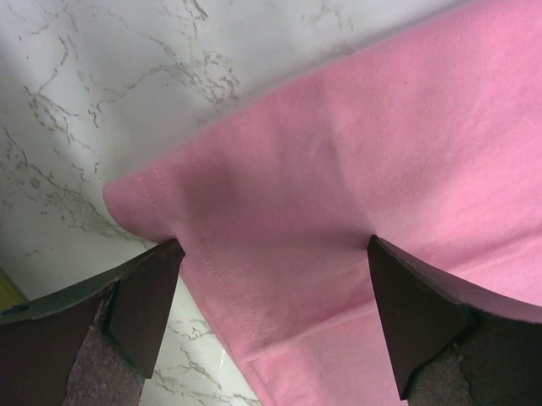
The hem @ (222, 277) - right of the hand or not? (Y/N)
N
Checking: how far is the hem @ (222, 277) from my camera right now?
~16.0 cm
